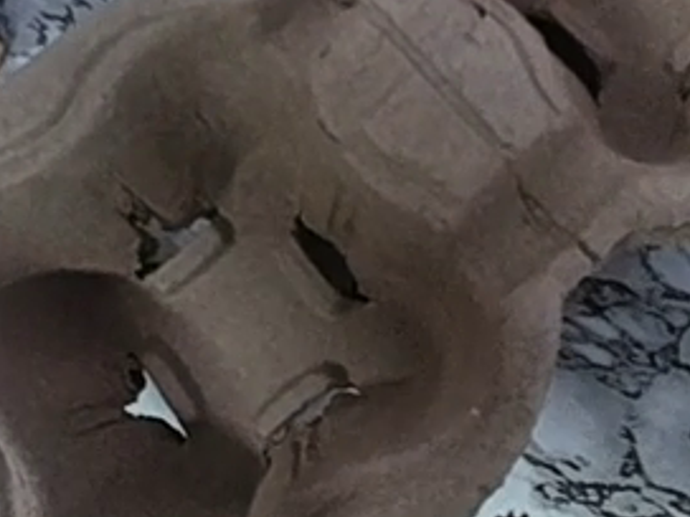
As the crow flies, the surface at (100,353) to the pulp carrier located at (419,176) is 7.9 centimetres.
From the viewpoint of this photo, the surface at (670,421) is 17.1 centimetres away.
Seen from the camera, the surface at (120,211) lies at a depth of 16.2 centimetres.
